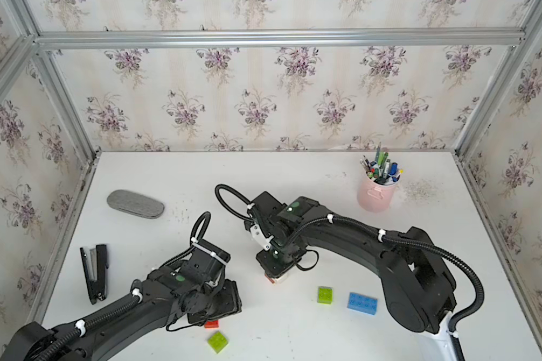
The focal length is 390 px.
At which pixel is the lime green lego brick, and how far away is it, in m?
(217, 341), 0.840 m
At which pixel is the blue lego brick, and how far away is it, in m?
(356, 301), 0.897 m
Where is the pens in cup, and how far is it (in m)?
(381, 171), 1.058 m
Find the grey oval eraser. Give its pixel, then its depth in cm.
(133, 202), 104.6 cm
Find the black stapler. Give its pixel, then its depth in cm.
(96, 259), 95.5 cm
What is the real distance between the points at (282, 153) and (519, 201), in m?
0.670
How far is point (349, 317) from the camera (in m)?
0.893
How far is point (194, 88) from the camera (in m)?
1.096
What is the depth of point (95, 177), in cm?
115.6
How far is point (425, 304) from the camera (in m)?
0.545
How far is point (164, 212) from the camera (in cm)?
106.7
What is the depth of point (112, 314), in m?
0.510
